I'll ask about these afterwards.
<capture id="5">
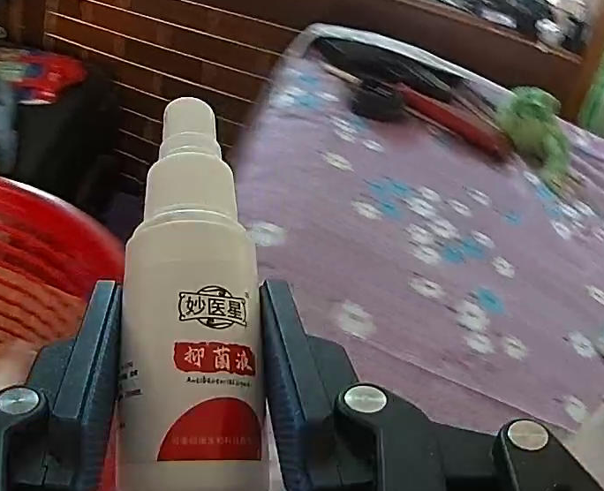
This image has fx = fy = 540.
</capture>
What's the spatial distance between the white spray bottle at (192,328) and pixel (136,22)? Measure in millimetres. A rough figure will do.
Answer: roughly 1019 millimetres
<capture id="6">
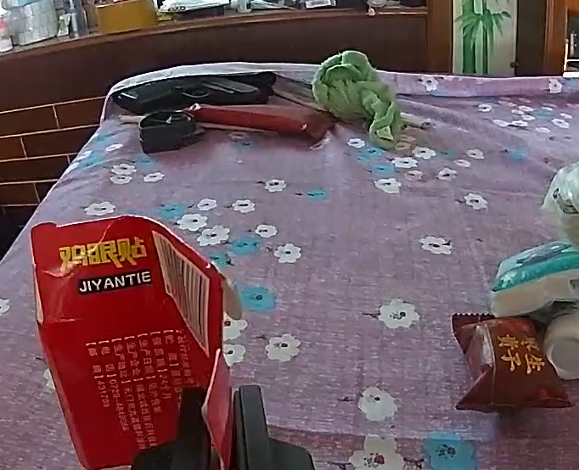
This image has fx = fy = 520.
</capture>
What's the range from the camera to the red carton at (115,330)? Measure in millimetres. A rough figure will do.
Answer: It's roughly 107 millimetres from the lens.
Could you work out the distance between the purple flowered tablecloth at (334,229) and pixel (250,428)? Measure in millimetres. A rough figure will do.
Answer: They're about 277 millimetres apart.
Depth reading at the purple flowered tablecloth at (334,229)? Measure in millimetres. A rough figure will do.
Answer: Roughly 372 millimetres.
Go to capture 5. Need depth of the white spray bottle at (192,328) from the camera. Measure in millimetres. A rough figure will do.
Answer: About 101 millimetres from the camera.
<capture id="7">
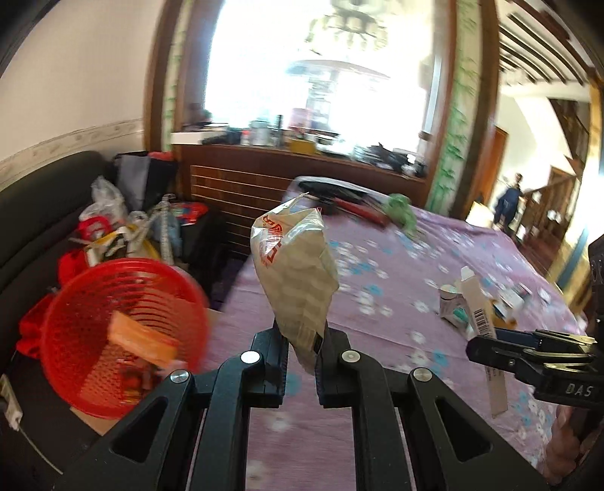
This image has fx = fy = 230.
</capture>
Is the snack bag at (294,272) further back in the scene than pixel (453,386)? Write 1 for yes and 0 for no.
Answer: 0
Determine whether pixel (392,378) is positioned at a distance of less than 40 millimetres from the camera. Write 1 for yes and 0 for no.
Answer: 0
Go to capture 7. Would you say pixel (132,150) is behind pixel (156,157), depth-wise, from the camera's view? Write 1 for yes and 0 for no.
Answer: 1
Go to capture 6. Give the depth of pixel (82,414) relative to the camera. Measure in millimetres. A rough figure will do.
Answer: I'd estimate 109 millimetres.
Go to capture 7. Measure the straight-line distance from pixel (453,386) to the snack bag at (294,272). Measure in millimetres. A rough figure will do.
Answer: Close to 267 millimetres.
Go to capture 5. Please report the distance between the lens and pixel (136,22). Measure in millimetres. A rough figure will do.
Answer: 964 millimetres, roughly.
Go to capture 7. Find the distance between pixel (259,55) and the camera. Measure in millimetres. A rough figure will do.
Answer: The camera is 852 millimetres from pixel (259,55).
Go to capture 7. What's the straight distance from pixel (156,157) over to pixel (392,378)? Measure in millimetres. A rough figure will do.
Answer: Approximately 1241 millimetres.
